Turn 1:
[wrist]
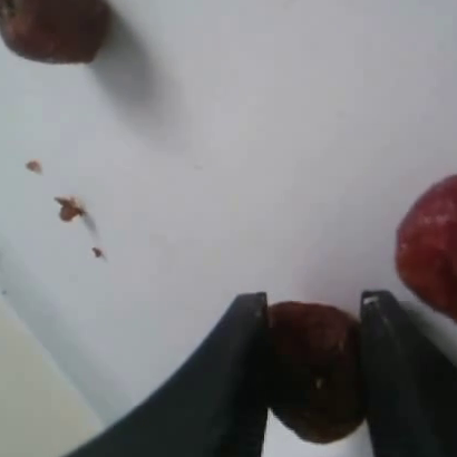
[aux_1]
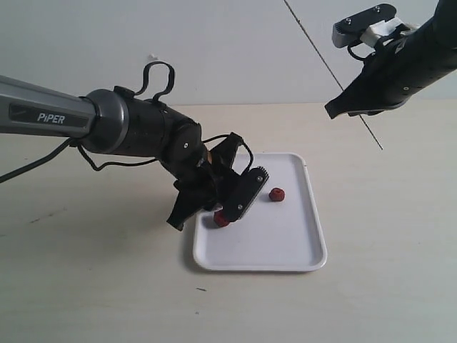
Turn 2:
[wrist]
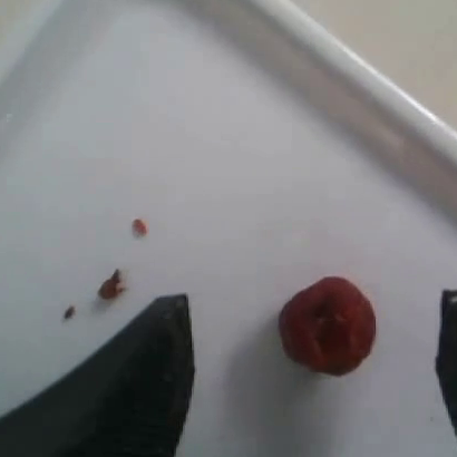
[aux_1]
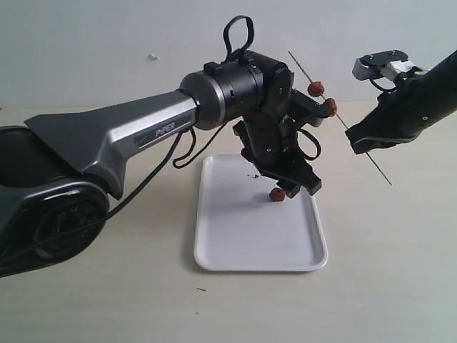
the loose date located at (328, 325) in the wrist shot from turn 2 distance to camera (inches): 5.3
